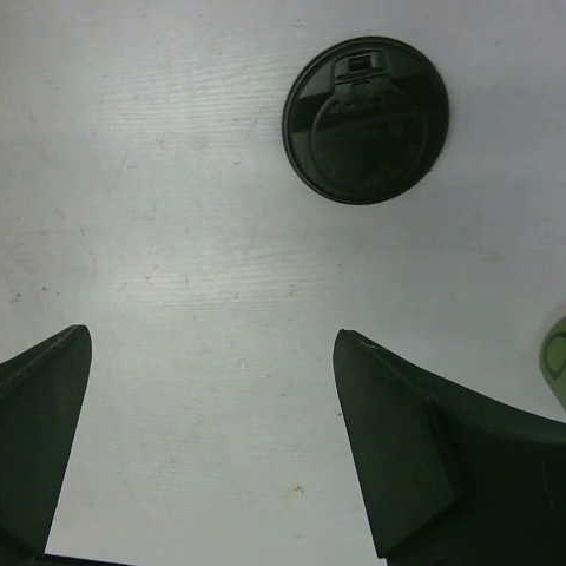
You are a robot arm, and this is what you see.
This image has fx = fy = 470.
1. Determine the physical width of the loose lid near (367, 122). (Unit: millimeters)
Approximately 88 millimeters
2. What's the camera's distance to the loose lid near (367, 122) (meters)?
Approximately 0.248 meters
